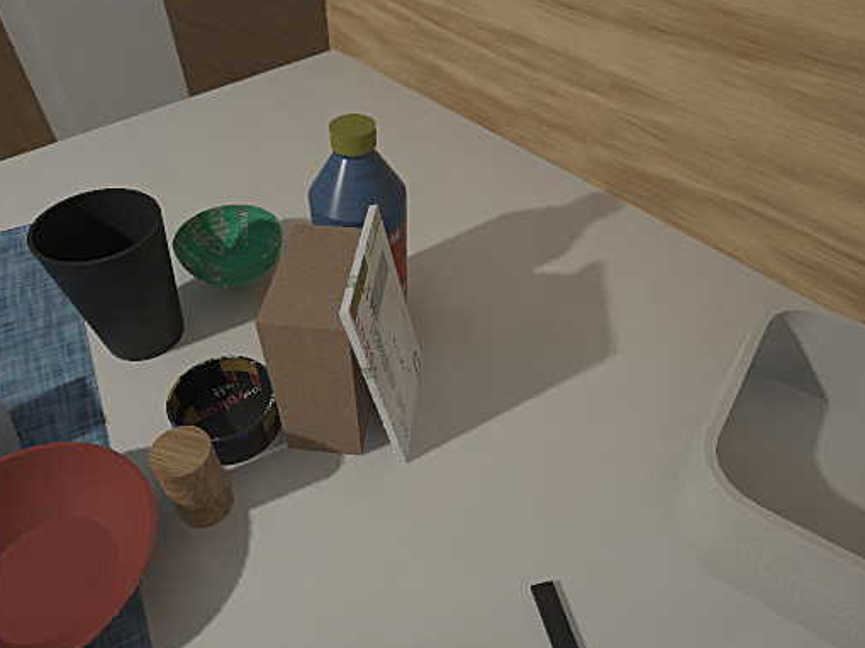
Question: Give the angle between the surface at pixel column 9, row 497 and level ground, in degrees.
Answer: 51

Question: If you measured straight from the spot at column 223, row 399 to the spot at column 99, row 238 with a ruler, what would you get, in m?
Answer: 0.154

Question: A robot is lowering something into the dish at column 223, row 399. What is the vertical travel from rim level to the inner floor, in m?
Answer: 0.028

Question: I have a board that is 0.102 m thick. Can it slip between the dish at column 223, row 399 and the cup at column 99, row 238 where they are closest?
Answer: no

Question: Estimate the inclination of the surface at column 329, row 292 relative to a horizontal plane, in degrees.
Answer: 0

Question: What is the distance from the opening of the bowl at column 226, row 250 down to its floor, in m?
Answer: 0.037

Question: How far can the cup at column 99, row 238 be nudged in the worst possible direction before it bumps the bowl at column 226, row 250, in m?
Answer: 0.014

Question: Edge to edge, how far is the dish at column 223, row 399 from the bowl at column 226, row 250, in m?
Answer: 0.081

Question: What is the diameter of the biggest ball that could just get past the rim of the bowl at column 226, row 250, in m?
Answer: 0.087

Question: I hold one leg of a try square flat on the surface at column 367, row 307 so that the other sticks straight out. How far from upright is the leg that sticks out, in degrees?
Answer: 78

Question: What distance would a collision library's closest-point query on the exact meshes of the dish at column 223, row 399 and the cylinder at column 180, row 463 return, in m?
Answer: 0.010

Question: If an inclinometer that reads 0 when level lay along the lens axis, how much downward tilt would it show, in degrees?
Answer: 46

